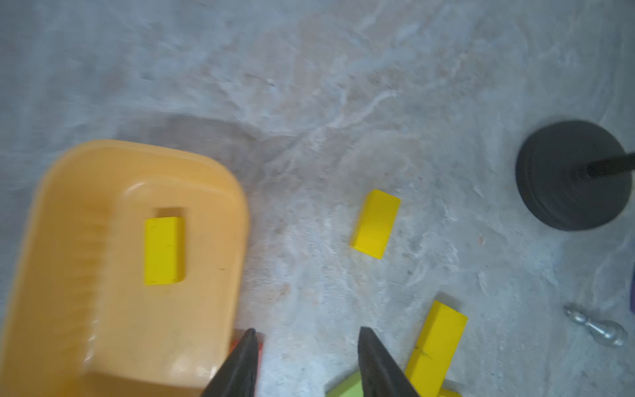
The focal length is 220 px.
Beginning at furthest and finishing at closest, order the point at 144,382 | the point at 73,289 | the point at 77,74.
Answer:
the point at 77,74 > the point at 144,382 > the point at 73,289

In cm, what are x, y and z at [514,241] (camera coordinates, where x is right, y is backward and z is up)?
(22.8, -24.8, -3.5)

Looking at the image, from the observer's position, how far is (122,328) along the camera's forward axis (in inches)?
8.97

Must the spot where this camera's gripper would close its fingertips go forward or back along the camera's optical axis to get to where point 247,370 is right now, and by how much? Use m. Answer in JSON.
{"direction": "back", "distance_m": 0.020}

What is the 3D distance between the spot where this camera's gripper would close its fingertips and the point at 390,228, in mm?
154

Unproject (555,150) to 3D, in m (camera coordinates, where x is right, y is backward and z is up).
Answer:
(0.267, -0.241, 0.057)

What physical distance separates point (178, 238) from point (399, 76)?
0.305 m

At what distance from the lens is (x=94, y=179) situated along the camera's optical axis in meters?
0.203

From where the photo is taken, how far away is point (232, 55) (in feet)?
0.885

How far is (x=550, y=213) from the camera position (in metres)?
0.241

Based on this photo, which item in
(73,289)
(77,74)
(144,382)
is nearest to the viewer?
(73,289)

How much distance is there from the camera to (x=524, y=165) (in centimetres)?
24.6

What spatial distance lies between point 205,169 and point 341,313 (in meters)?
0.189

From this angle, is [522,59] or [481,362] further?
[522,59]

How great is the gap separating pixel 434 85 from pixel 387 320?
0.854 feet

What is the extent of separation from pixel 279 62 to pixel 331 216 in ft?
0.606

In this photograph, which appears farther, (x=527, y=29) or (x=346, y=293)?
(x=527, y=29)

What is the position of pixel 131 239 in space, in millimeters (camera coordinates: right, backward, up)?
(-191, -239, -32)

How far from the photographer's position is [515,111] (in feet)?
0.868

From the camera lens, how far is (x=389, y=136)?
26.0 centimetres

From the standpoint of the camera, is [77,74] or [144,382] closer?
[144,382]

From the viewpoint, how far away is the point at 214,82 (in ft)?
0.871

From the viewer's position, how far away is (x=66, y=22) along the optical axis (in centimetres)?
27.1

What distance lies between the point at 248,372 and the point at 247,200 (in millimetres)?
184

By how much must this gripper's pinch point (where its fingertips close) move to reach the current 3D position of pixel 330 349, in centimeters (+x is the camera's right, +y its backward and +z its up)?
(2.1, -13.5, -8.7)

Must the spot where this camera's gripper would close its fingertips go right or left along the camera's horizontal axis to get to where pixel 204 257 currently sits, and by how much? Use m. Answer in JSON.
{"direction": "left", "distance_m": 0.113}

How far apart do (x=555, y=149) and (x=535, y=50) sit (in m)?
0.128
